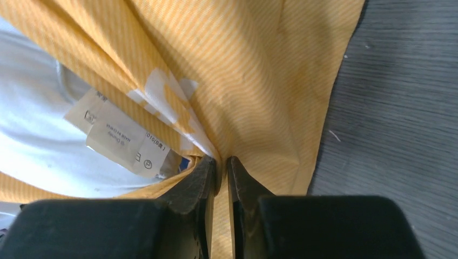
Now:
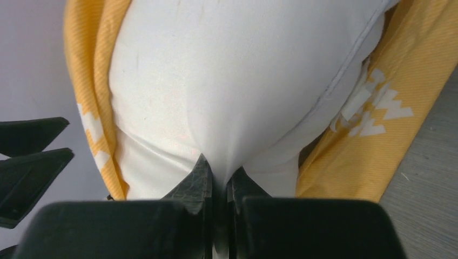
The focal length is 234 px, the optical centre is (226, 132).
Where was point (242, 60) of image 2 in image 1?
out of view
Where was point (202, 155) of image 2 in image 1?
moved
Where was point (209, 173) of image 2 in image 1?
on the gripper
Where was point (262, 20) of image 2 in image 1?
out of view
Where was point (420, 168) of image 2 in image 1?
[356, 117]
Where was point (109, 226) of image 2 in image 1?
on the gripper
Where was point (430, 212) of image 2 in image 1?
[372, 188]
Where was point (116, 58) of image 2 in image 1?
out of view
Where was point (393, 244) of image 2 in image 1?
on the gripper
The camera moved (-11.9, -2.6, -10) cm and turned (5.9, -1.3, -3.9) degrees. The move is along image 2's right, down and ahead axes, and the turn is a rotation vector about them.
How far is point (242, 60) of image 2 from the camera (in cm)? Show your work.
Same point in image 1: out of view, so can't triangulate
Depth by eye ≈ 12.9 cm
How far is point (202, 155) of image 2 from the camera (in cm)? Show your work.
Same point in image 1: it moved, so can't triangulate
Depth by eye ≈ 12.7 cm
